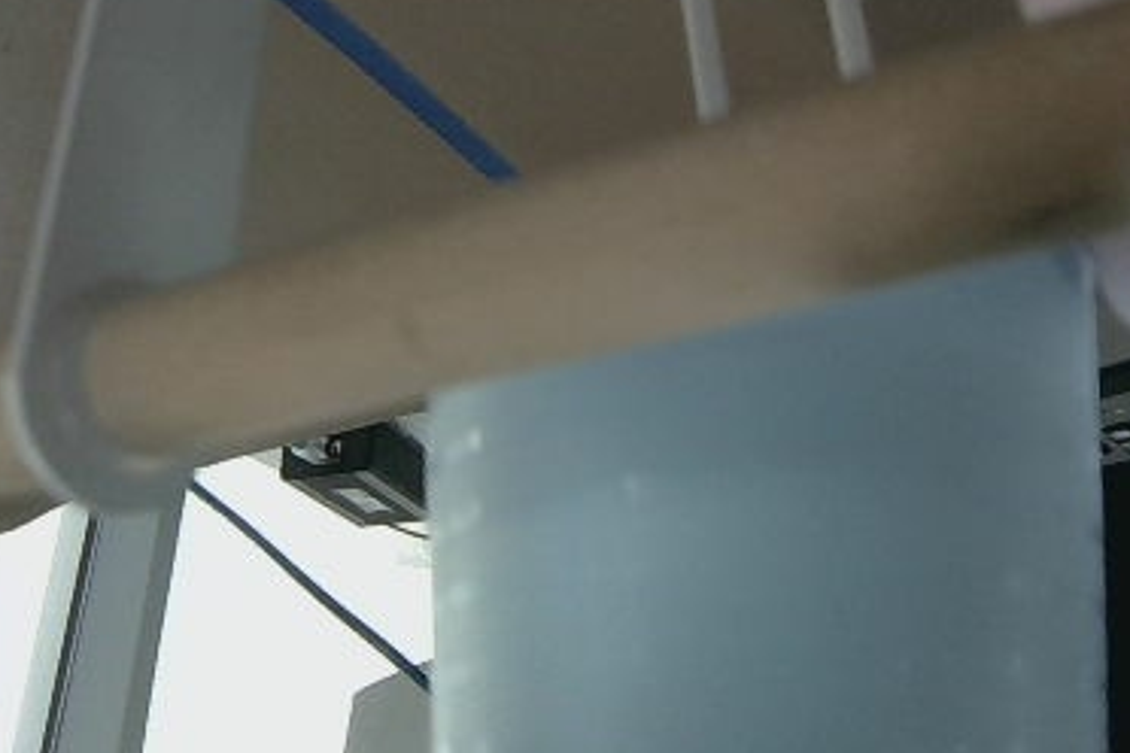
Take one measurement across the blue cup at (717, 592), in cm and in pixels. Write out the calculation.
Physical span ≈ 5.4 cm
Edges: (438, 592), (1101, 592)
Span in pixels = 1101 - 438 = 663 px
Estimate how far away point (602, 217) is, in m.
0.088
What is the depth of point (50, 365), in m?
0.107
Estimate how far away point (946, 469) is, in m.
0.103
